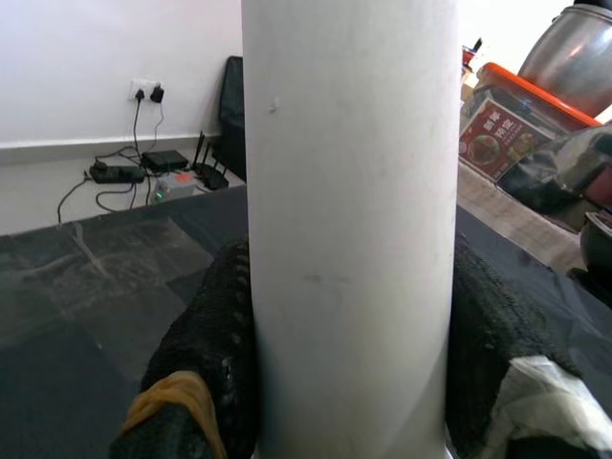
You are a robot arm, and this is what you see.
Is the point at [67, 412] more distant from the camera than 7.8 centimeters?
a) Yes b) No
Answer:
a
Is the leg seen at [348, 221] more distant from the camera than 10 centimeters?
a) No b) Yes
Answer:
a
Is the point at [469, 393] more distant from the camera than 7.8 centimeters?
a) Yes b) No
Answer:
b
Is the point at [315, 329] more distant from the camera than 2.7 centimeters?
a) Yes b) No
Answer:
a
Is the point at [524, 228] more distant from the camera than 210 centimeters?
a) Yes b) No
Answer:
b
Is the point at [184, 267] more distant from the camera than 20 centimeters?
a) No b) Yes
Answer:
b
